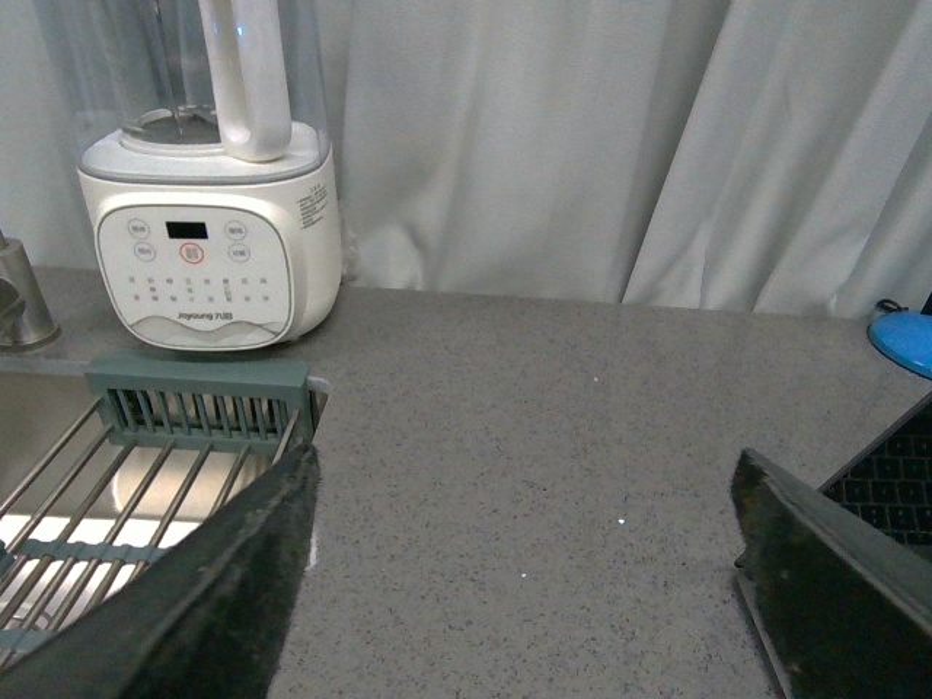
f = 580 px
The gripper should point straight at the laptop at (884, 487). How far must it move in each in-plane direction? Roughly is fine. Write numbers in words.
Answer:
right by one hundred eighty-two millimetres and down by one hundred seventeen millimetres
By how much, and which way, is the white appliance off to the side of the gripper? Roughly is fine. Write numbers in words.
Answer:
left by two hundred six millimetres
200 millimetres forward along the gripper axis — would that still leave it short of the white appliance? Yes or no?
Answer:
yes
